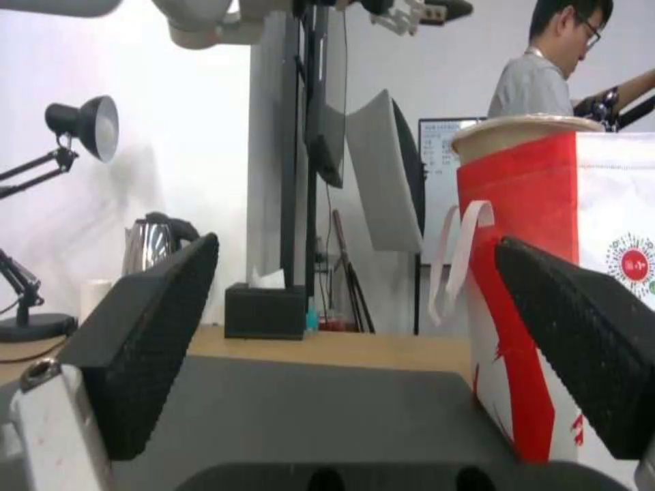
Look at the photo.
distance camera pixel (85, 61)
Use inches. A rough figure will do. 40in
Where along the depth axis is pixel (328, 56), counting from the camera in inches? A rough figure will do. 35in
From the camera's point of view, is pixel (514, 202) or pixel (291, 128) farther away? pixel (291, 128)
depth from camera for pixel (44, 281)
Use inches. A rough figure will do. 40in
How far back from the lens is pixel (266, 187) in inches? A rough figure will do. 44in
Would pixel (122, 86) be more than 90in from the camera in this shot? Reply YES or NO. NO
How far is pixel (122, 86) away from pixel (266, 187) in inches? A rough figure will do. 19in
